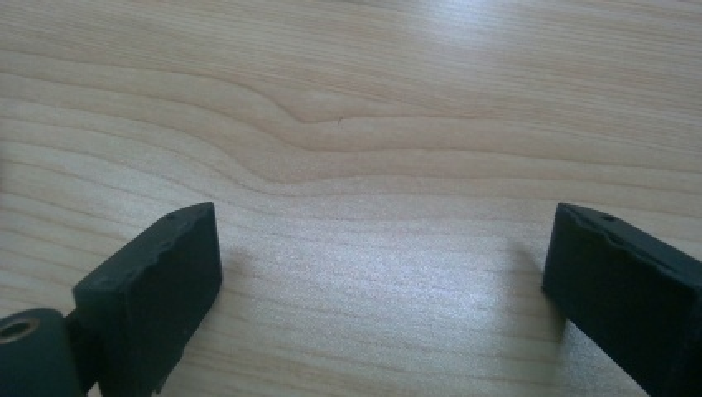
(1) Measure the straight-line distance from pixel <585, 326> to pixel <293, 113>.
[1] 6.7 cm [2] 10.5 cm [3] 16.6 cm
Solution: 2
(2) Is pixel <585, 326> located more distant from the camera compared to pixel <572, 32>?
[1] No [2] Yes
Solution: 1
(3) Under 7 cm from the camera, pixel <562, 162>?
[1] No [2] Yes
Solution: 1
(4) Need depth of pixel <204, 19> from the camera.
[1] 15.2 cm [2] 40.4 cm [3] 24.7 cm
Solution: 1
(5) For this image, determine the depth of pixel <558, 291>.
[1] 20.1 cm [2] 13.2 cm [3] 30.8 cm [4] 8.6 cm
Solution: 4
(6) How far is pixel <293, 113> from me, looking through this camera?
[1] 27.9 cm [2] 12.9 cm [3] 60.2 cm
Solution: 2
